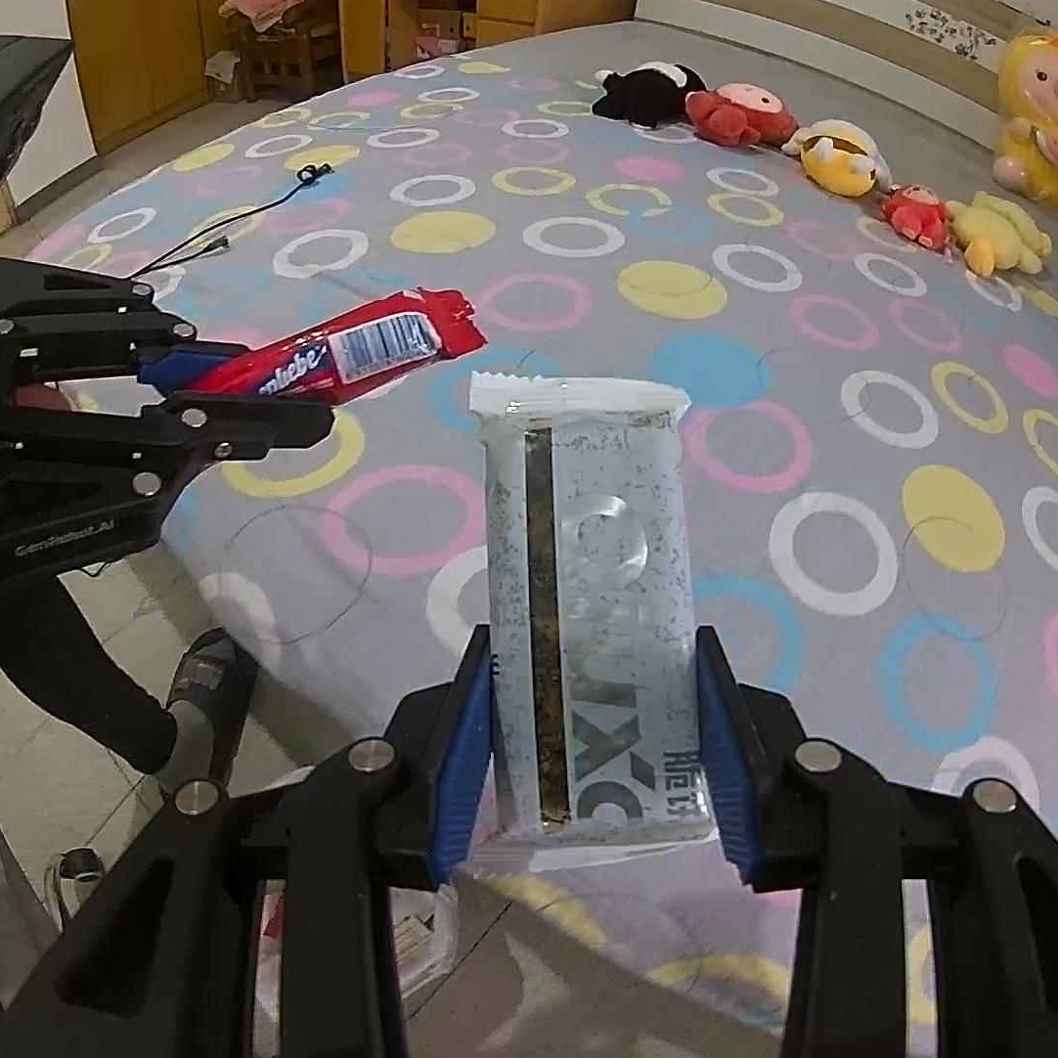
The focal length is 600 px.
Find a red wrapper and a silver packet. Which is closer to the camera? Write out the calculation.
Red wrapper: pixel (383, 339), depth ≈ 16.6 cm
Silver packet: pixel (585, 503), depth ≈ 11.5 cm
Comparison: 11.5 < 16.6
Answer: silver packet
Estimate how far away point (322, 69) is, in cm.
195.9
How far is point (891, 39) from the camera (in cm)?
124.3
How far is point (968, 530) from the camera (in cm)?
44.8
